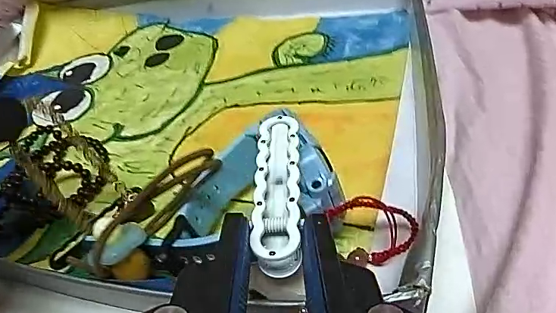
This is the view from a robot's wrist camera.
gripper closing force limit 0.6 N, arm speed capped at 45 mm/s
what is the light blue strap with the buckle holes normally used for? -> It looks like a watch strap, which is used to hold a watch on the wrist.
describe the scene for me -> An open shallow box holds a few accessories, including dark beads, brown cords, a light blue strap and a red bracelet, on top of a colorful painting of a green cartoon animal. A dark gripper at the bottom is positioned around a white wavy-edged piece. Pink fabric is visible to the right of the box.
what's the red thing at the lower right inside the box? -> It's a red braided cord bracelet.
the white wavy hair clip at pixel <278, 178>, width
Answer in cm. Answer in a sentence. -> The real-world width of the white wavy hair clip at pixel <278, 178> is close to 1.3 cm.
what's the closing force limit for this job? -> 0.6 N
